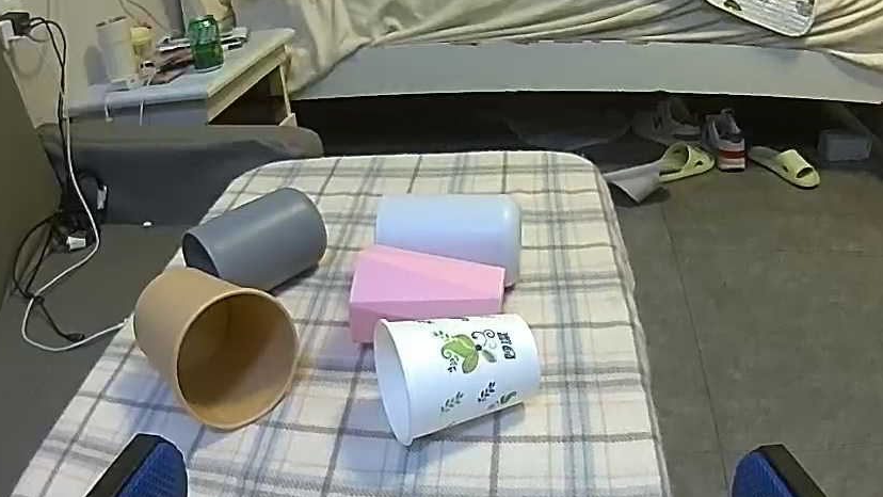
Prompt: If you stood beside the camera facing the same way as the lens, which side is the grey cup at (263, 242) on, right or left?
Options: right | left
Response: left

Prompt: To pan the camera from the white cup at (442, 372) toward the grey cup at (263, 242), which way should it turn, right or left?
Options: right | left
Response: left

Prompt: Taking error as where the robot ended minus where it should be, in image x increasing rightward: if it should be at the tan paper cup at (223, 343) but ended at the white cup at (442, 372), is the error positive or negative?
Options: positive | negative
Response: positive

